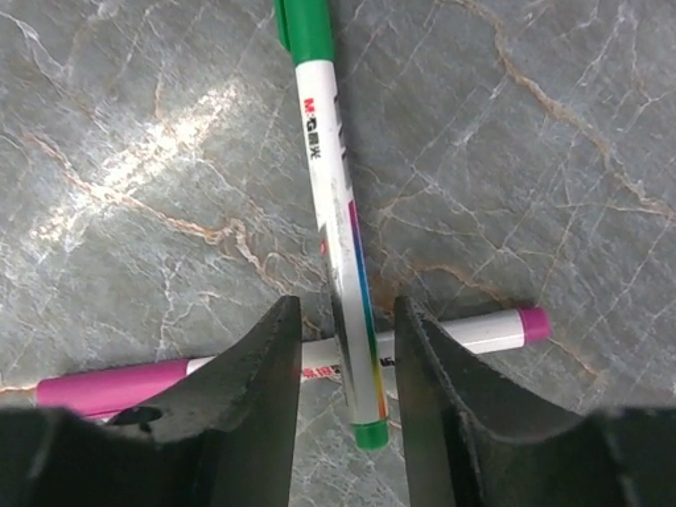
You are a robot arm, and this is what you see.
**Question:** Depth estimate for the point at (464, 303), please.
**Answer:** About 16.4 centimeters.

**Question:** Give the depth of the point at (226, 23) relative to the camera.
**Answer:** About 15.5 centimeters.

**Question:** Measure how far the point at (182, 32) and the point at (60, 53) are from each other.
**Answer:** That's roughly 3.4 centimeters.

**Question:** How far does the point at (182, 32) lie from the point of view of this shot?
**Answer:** Approximately 15.6 centimeters.

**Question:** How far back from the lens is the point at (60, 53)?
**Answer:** That's 15.7 centimeters.

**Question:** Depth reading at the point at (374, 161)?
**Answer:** 15.9 centimeters, roughly.

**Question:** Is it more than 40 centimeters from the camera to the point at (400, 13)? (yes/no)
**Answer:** No.

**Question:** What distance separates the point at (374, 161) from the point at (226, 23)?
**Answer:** Looks like 5.5 centimeters.

